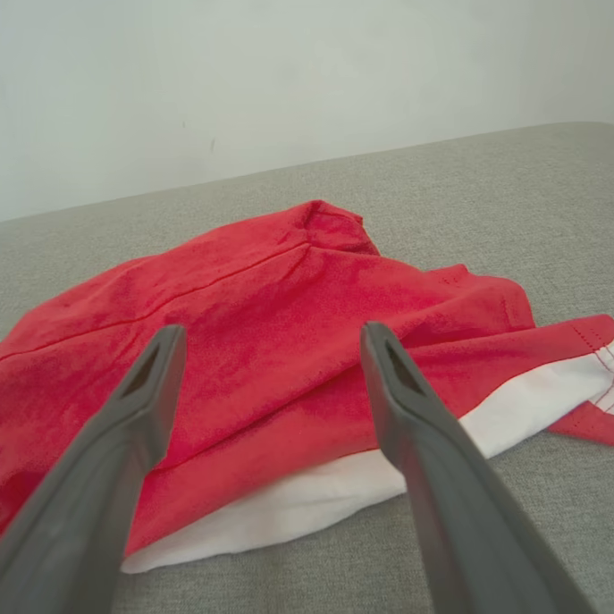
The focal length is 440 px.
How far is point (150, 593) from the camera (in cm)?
18.5
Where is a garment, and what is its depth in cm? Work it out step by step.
Pixel: (273, 286)
Opposite edges: (218, 228), (307, 533)
Size in pixels = √((307 - 218)² + (533 - 228)²) = 318 px
True size ≈ 17.4 cm
Depth = focal length × true size / size in pixels = 440 × 17.4 / 318 = 24.1 cm
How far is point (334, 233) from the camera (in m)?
0.265
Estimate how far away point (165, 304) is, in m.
0.226
